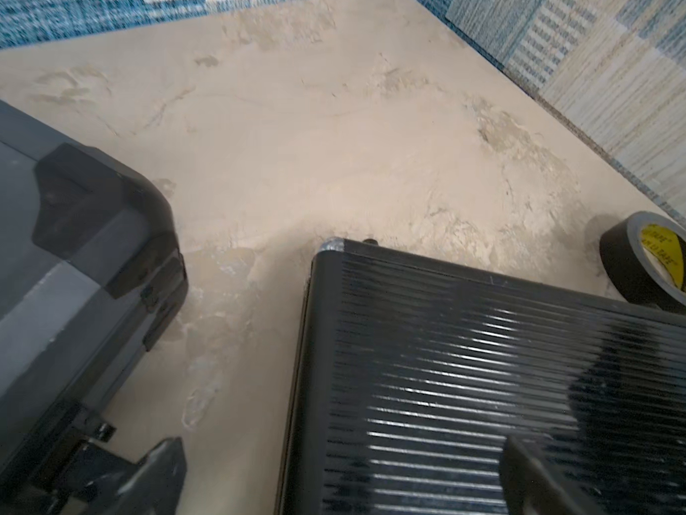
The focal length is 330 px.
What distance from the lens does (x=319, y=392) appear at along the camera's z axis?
150 millimetres

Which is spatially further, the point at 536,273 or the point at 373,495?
the point at 536,273

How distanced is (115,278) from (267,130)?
0.677ft

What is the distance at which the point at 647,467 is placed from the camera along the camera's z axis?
0.570 feet

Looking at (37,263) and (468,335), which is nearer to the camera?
(37,263)

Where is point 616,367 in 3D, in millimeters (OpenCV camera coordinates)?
(165, 62, 201)

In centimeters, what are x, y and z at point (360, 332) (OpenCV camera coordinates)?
(0.9, 3.6, 16.9)

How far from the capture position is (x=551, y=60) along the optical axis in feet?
1.58

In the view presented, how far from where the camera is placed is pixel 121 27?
309mm

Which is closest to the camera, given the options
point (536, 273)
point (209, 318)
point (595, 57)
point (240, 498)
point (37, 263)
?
point (37, 263)

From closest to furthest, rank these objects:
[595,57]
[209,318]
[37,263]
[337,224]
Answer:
[37,263]
[209,318]
[337,224]
[595,57]

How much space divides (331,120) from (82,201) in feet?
0.79

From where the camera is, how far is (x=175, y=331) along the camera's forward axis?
0.20 m

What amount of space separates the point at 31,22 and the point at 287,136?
23.4cm

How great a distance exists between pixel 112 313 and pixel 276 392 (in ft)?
0.34

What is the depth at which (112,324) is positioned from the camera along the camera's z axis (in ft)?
0.43

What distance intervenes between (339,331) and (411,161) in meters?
0.21

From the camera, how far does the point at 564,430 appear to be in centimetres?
17.2

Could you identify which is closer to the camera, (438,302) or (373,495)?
(373,495)

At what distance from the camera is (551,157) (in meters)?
0.40

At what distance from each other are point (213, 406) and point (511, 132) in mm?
406

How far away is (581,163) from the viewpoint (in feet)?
1.34

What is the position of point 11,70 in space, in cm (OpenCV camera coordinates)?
(-25.3, -13.3, 25.6)
